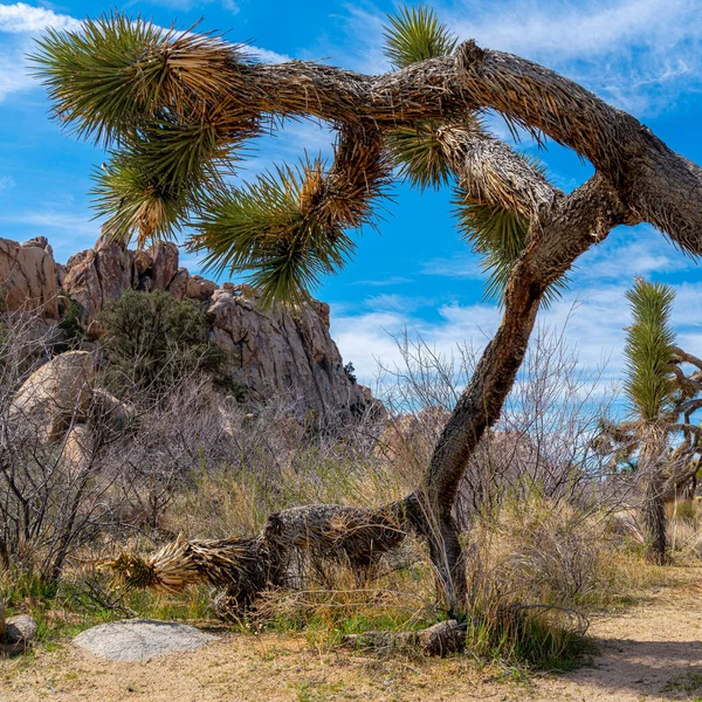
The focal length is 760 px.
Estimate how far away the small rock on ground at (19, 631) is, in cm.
567.6
